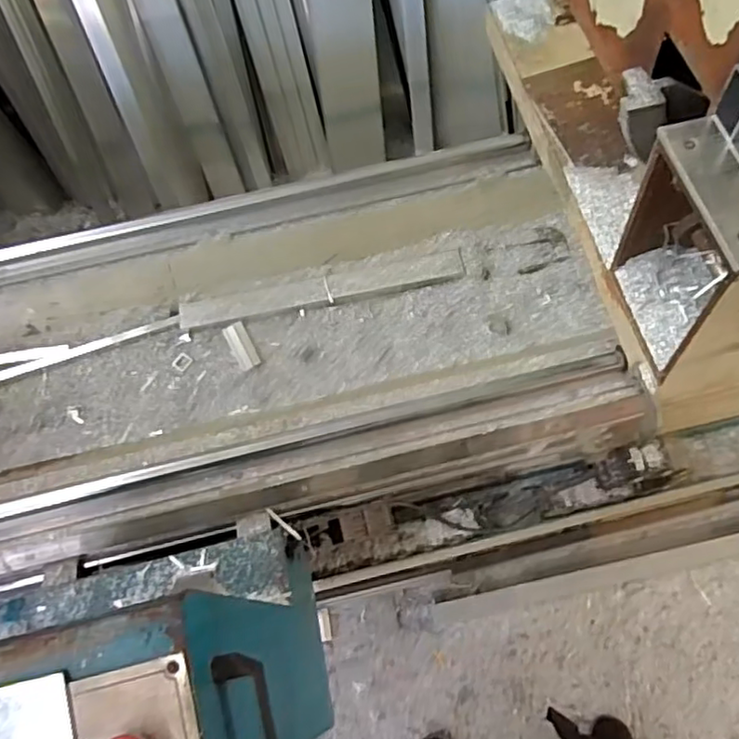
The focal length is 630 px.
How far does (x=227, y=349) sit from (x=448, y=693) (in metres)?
0.825

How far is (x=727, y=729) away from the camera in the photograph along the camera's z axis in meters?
1.177

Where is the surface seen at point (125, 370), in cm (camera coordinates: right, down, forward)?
(-41.9, 0.1, 113.9)

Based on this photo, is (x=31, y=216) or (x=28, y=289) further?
(x=31, y=216)

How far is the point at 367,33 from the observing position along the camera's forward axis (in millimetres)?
1549

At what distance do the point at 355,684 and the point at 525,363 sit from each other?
2.665ft

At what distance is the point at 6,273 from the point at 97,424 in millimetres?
343

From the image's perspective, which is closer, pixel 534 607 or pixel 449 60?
pixel 534 607

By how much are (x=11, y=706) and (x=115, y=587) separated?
39.0 centimetres

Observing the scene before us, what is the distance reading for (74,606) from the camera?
943mm

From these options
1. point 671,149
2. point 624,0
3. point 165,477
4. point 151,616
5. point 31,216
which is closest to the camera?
point 151,616

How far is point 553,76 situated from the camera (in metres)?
1.001

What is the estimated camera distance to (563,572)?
133.5 cm

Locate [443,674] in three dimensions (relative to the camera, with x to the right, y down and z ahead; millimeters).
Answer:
(157, 627, 1303)

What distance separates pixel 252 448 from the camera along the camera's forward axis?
93.0 cm

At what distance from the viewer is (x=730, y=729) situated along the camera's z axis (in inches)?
46.29

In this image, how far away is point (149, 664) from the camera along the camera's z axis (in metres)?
0.539

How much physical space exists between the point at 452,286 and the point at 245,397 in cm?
40.1

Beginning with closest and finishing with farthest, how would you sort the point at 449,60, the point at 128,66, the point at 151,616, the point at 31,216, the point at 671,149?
the point at 151,616 → the point at 671,149 → the point at 128,66 → the point at 449,60 → the point at 31,216

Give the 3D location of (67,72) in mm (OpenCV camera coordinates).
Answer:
(-729, -724, 1601)

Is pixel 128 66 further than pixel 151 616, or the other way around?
pixel 128 66

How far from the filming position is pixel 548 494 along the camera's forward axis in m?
1.103

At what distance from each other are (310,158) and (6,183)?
85.4 cm
